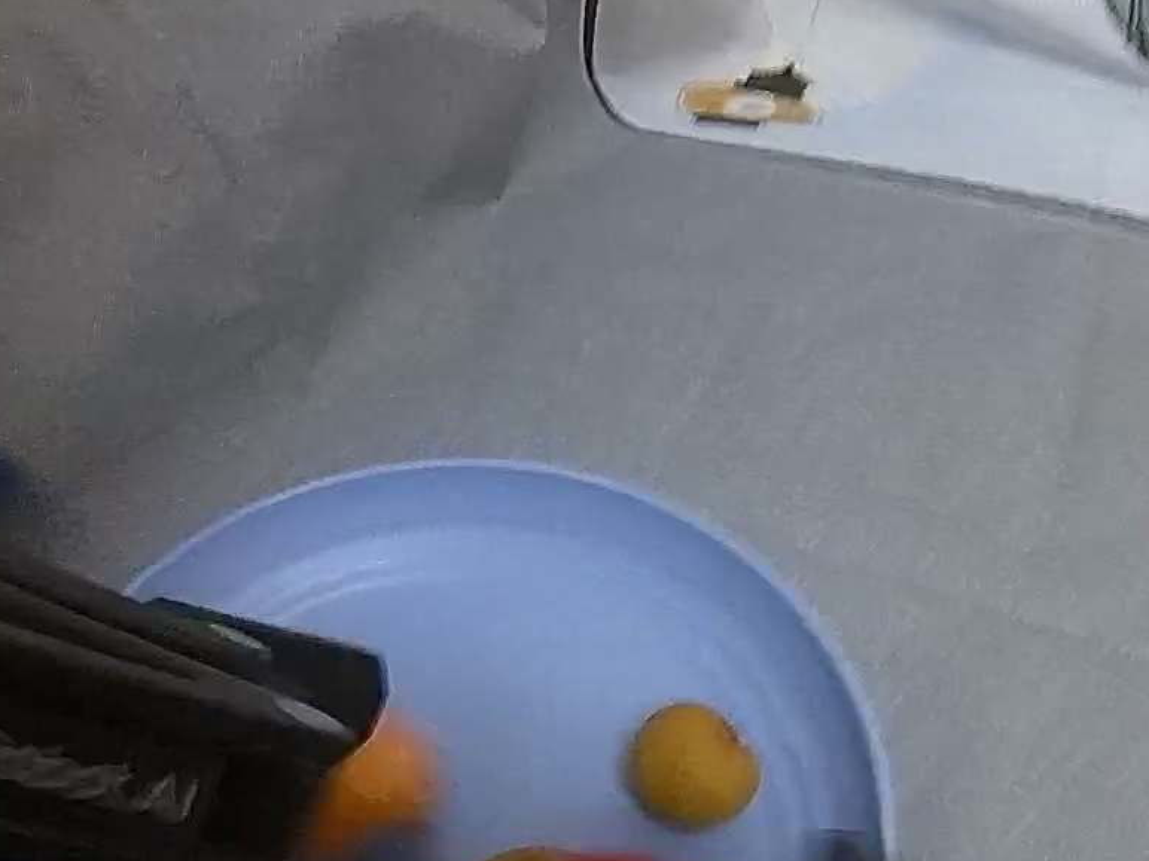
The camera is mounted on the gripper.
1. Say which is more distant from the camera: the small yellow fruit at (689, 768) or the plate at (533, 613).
The plate
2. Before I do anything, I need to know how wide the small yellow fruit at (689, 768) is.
2.6 centimeters
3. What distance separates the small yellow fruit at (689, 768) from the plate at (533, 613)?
6.3 centimeters
